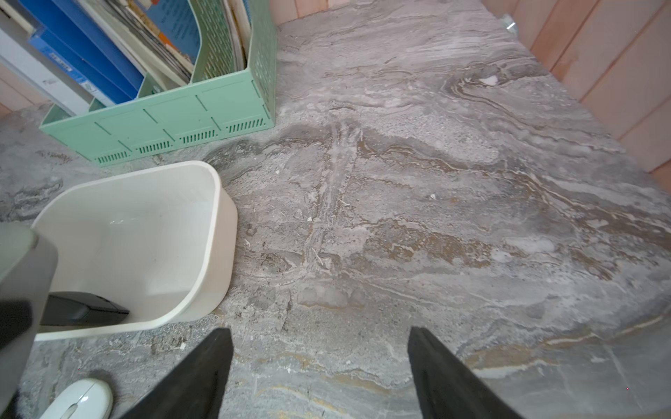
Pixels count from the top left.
In this image, the small white mouse at x=85, y=400 sits on the gripper's left.
From the hand's current position, the white storage box at x=141, y=230 is to the left.
Counting only the direction the gripper points, the small white mouse at x=85, y=400 is ahead of the jaw tips by 0.06m.
The approach-axis offset between the TCP and the white storage box at x=141, y=230 is 0.22m.
In the tool frame, the up-or-down offset from the tool line to the small white mouse at x=85, y=400 is 0.17m down.
